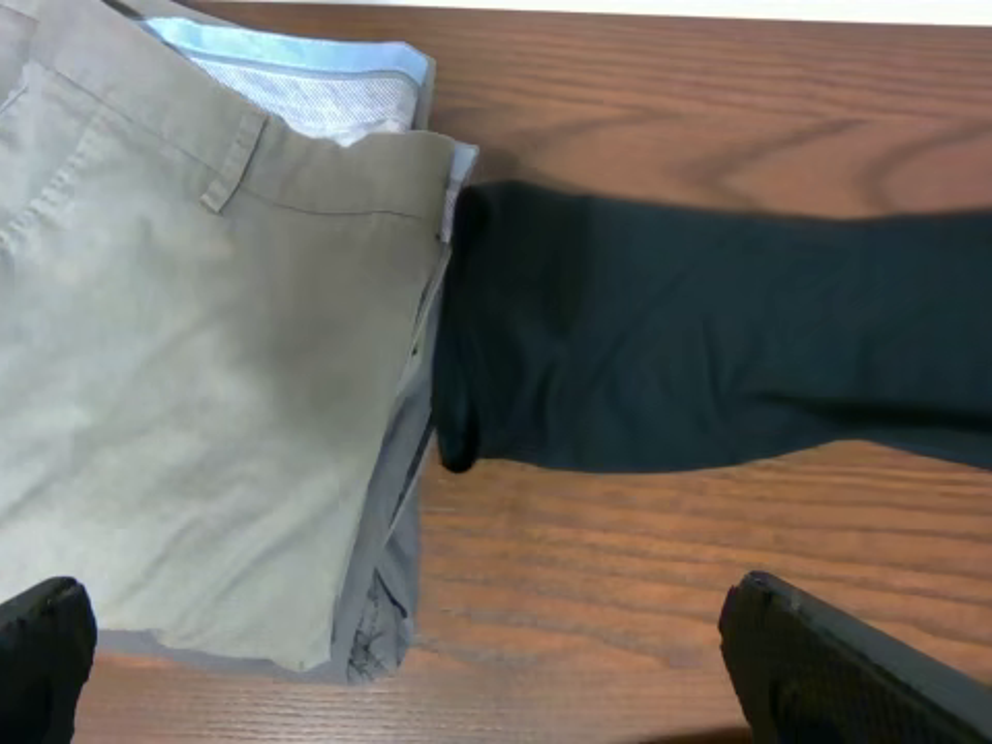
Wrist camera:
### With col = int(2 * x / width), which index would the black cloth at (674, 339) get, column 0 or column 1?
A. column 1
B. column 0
A

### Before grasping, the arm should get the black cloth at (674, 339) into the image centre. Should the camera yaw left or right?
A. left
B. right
B

